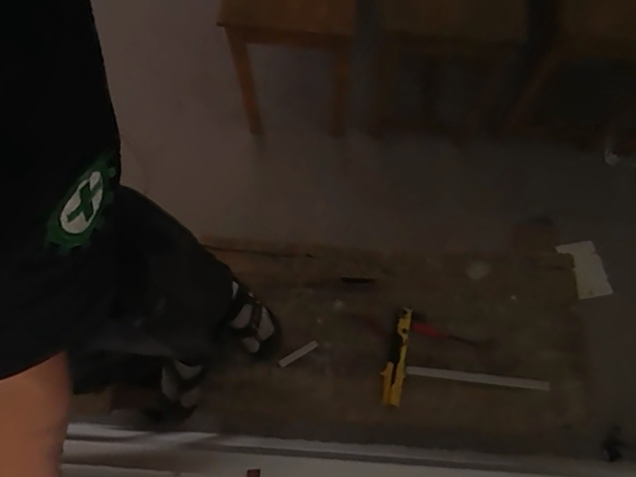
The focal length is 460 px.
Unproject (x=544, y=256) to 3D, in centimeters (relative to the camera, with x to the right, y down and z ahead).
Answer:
(63.3, 5.1, 129.4)

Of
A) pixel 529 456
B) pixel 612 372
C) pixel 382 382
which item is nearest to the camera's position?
pixel 382 382

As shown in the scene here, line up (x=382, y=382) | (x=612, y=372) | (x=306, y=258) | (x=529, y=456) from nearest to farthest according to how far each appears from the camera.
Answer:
(x=382, y=382) < (x=306, y=258) < (x=529, y=456) < (x=612, y=372)

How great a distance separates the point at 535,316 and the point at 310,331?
1.967ft

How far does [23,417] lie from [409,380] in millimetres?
984

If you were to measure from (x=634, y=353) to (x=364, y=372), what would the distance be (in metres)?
1.397

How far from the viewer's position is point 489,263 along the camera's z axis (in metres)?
1.239

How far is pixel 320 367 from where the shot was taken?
119.1cm

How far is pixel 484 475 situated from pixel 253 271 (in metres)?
0.835

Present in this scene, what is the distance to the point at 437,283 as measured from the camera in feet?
4.048

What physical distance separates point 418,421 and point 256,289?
0.541 m

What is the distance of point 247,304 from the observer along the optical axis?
1.214 meters

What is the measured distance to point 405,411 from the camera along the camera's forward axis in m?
1.162

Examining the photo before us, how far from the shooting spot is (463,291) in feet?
4.021

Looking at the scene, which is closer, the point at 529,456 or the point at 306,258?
the point at 306,258

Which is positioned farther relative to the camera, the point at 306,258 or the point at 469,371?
the point at 306,258

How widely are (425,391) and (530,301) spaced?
0.374 meters

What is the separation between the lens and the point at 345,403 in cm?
116.7

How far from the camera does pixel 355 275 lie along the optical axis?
1.279 meters

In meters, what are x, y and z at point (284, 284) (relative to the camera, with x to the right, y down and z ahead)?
(-0.093, 0.126, 1.266)

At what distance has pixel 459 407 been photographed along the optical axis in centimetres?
117.5

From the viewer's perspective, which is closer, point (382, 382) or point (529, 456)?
point (382, 382)

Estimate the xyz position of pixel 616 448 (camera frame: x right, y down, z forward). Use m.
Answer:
(1.167, 0.822, 1.811)
